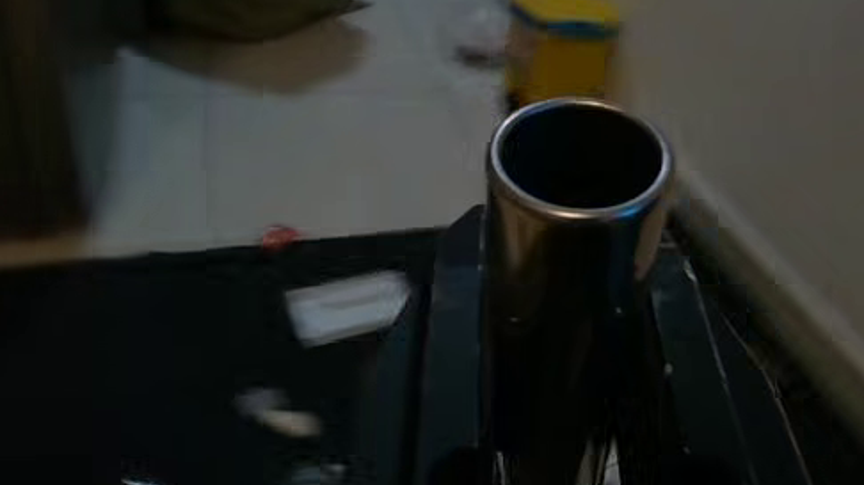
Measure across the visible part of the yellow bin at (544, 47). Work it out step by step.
Real size ≈ 21.8 cm
Edge pixels: (505, 47), (617, 47)
Apparent size = 617 - 505 = 112 px
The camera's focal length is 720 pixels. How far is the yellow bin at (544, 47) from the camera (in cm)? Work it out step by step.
Depth = focal length · real size / apparent size = 720 · 21.8 / 112 = 140.1 cm
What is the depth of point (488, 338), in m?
0.074
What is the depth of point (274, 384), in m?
0.822
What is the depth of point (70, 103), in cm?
86.8
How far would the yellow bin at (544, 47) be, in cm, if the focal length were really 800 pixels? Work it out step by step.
Depth = focal length · real size / apparent size = 800 · 21.8 / 112 = 155.7 cm
